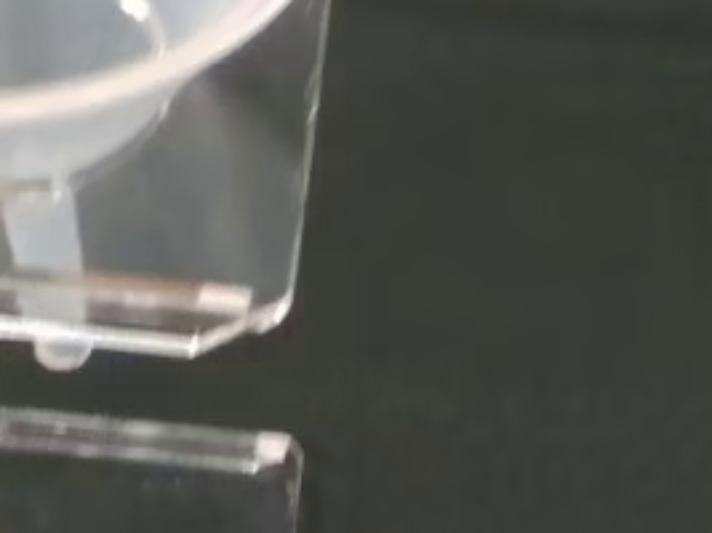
Can you tell how far pixel (468, 126) is from the camera, in cm? Reply in plain English. Pixel (468, 126) sits about 46.7cm away.
Please report the distance between the lens and pixel (588, 134). In cm, please. Reply in plain English. It's roughly 46.9cm from the lens.
Is the camera more than 20cm away from pixel (425, 462)? Yes or no? yes
Give me the direct distance from pixel (417, 150) to pixel (425, 462). In cm, please. Reply in plain English. Just about 10.1cm.
Less than 20cm from the camera: is that where pixel (449, 414) is? Yes or no? no
